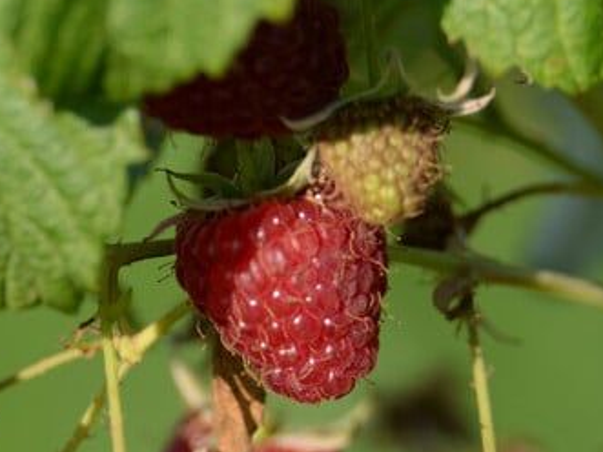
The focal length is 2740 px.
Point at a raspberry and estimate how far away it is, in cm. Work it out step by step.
Location: (290, 290)
Endpoints: (186, 217), (374, 365)
Apparent span = sqrt((374 - 186)^2 + (365 - 217)^2) = 239 px
Real span: about 2.0 cm
Distance from the camera = focal length * real span / apparent span = 2740 * 2.0 / 239 = 22.9 cm
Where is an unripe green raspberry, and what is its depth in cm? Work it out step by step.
Location: (383, 157)
Endpoints: (339, 199), (434, 106)
Apparent span = sqrt((434 - 339)^2 + (199 - 106)^2) = 133 px
Real span: about 1.1 cm
Distance from the camera = focal length * real span / apparent span = 2740 * 1.1 / 133 = 22.7 cm
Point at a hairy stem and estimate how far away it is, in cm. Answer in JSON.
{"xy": [79, 432], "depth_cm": 25.0}
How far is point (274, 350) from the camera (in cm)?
22.9
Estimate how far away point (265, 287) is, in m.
0.226
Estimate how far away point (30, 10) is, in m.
0.197
